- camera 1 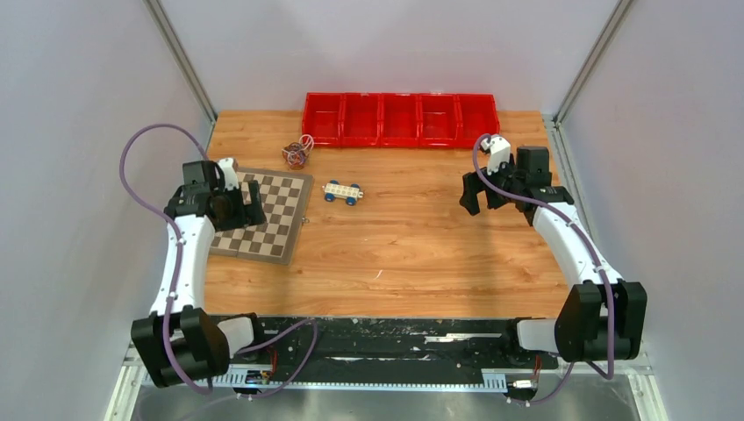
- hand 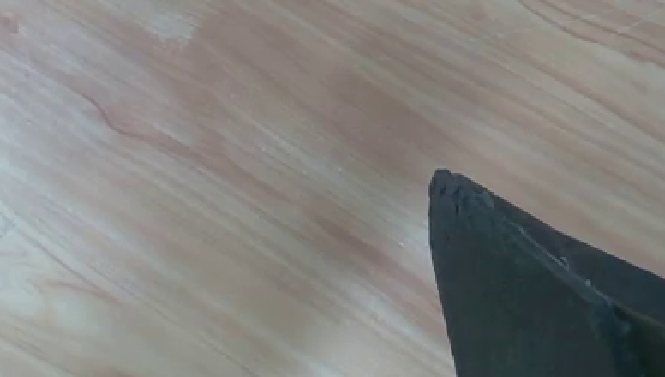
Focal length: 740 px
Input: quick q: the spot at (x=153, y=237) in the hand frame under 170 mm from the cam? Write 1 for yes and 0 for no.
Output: 0
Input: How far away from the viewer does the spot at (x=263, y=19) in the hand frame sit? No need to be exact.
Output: 284 mm.
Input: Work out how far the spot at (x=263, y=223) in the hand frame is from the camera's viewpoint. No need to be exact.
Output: 294 mm.
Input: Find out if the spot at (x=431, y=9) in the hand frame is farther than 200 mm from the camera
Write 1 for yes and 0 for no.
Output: 1
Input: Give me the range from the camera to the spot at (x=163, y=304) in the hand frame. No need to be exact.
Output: 295 mm.
